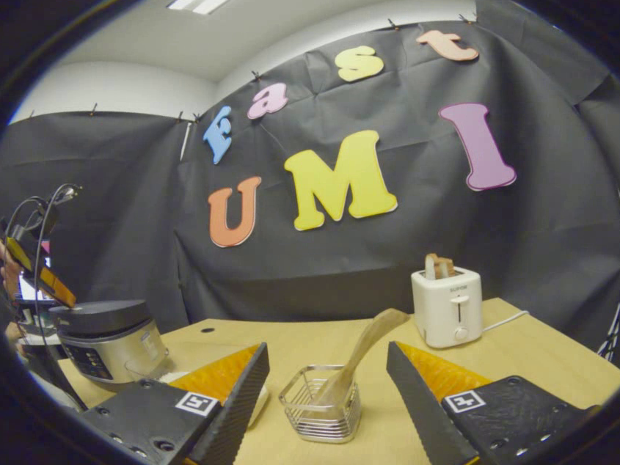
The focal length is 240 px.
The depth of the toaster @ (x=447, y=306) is 390 millimetres.
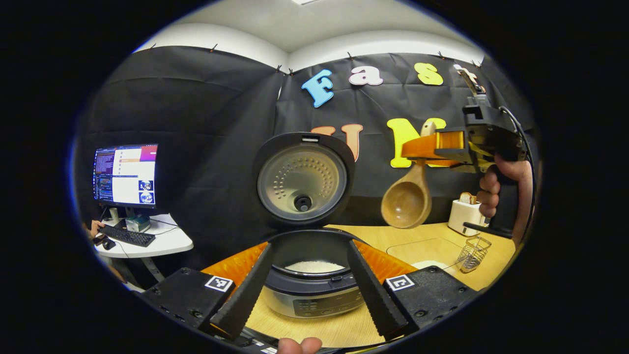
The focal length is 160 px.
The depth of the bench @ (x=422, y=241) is 483 millimetres.
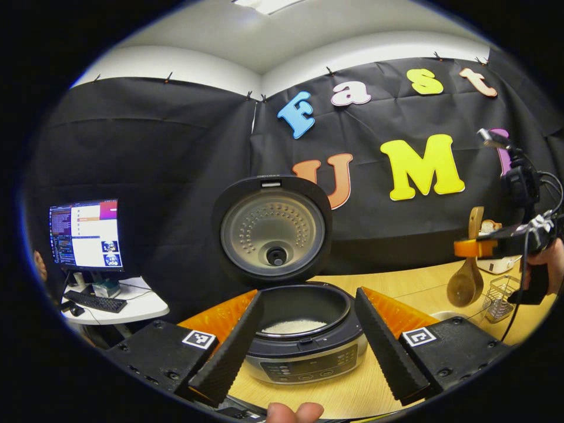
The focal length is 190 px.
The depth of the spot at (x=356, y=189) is 753 millimetres.
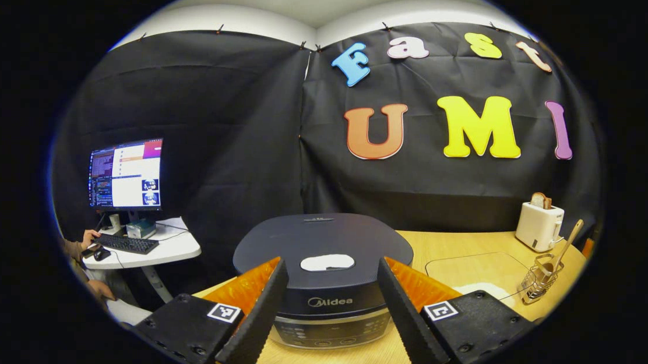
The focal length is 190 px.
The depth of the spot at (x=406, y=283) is 95 millimetres.
